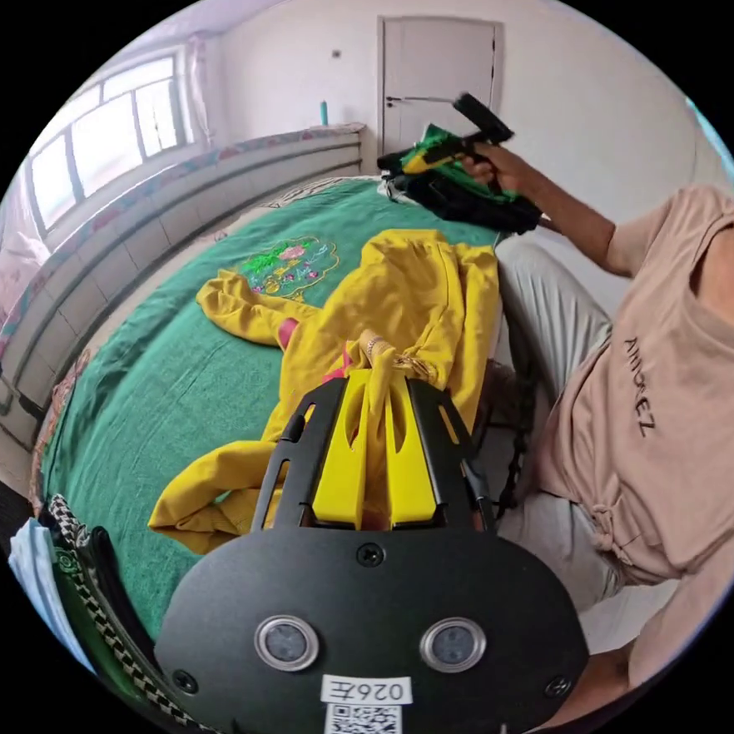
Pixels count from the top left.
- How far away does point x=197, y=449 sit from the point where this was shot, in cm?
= 24.1
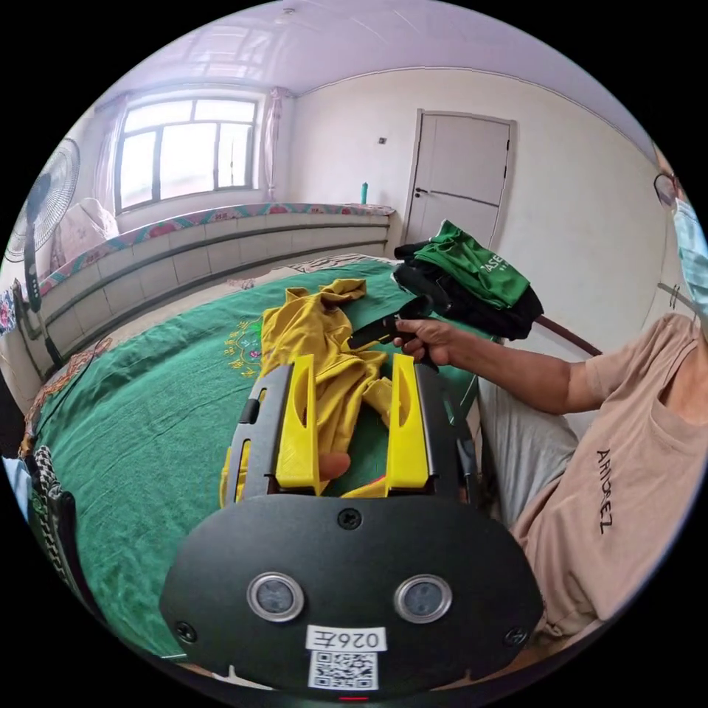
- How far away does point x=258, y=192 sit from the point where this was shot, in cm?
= 248.7
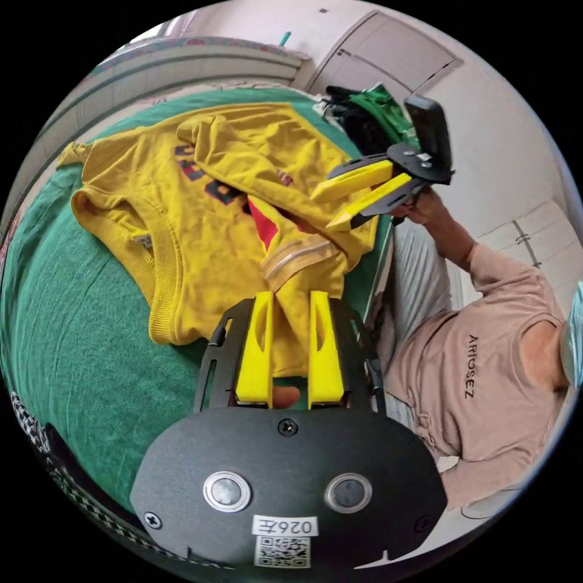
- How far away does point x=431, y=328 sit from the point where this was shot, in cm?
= 29.5
